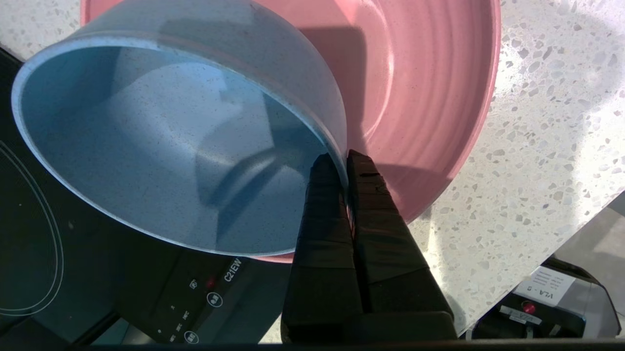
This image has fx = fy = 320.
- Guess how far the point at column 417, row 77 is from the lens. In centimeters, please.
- 14.7cm
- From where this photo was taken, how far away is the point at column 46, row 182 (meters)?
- 0.233m
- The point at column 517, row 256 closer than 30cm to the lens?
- yep
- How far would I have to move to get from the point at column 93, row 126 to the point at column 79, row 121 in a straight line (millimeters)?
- 7mm
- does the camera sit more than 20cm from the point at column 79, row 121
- nope
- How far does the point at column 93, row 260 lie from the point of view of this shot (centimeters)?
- 24.8cm
